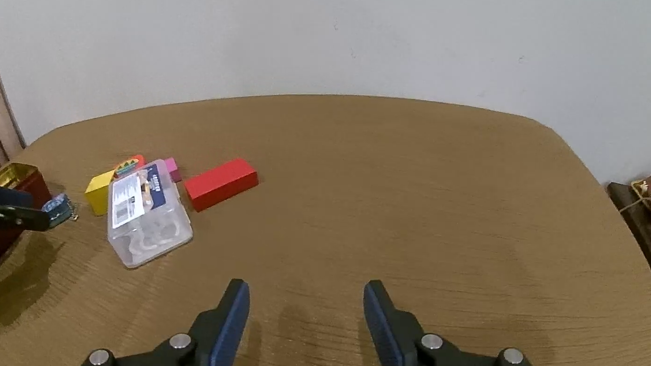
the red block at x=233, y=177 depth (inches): 9.8
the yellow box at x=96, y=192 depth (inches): 9.3
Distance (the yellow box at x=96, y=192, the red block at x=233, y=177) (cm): 15.1
